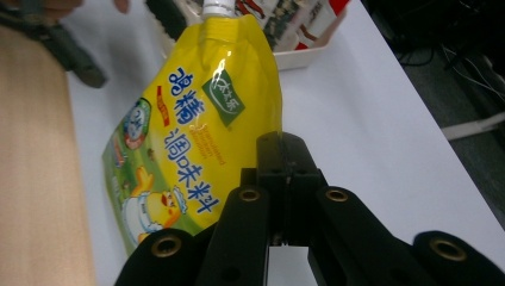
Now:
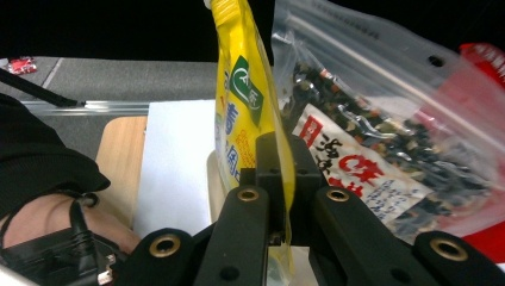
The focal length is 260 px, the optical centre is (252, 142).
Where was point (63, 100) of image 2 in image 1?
out of view
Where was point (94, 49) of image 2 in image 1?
out of view
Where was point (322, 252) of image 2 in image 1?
on the gripper
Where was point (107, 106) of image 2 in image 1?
out of view
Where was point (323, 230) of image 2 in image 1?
on the gripper
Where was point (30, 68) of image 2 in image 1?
out of view
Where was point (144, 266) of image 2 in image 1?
on the gripper
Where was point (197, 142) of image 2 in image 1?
out of view
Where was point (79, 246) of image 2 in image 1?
out of view
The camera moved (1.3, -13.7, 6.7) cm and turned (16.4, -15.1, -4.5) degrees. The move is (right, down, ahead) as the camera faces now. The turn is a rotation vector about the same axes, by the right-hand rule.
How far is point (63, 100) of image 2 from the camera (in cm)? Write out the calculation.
In image 1: out of view, so can't triangulate
Estimated depth ~ 121.7 cm
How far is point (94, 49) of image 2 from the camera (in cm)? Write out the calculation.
In image 1: out of view, so can't triangulate
Estimated depth ~ 122.4 cm
